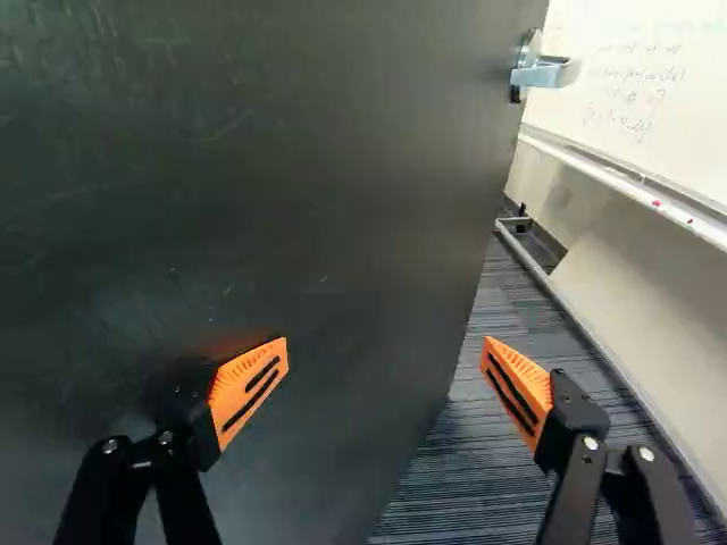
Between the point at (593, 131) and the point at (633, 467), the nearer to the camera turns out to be the point at (633, 467).
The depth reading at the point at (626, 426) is 93.3 centimetres.
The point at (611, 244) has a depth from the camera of 114.5 centimetres.
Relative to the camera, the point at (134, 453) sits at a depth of 10.3 centimetres.
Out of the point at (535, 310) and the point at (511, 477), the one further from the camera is the point at (535, 310).
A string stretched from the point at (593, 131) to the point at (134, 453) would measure 149.7 centimetres.
